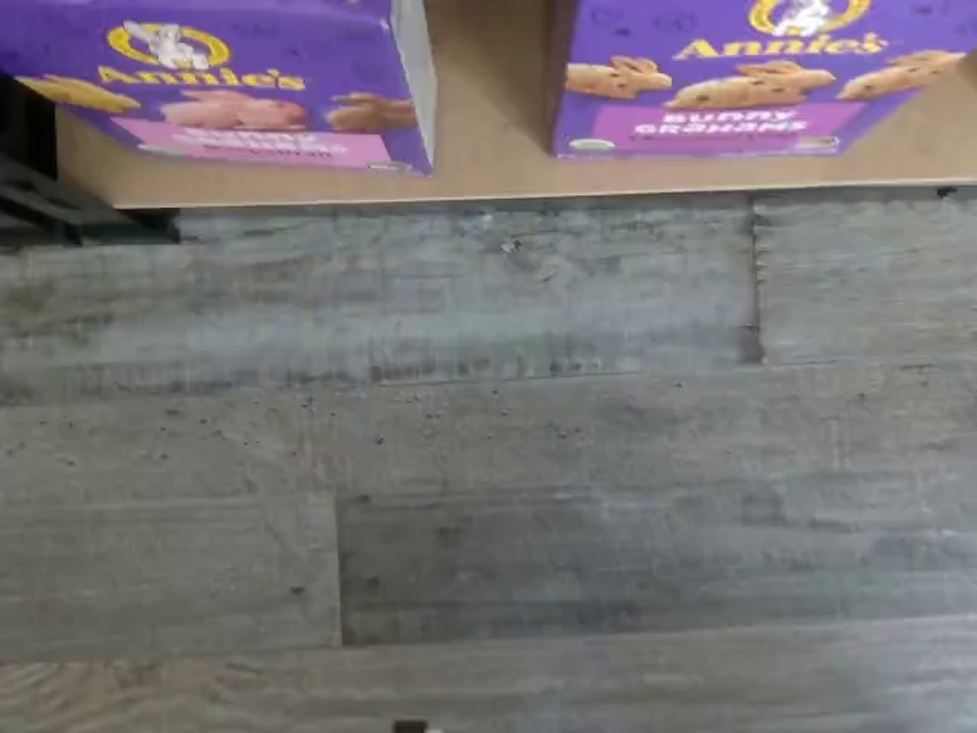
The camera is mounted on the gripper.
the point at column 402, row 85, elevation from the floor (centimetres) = 21.4
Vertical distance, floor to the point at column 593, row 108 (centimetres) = 15.0
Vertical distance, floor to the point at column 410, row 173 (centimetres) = 7.5
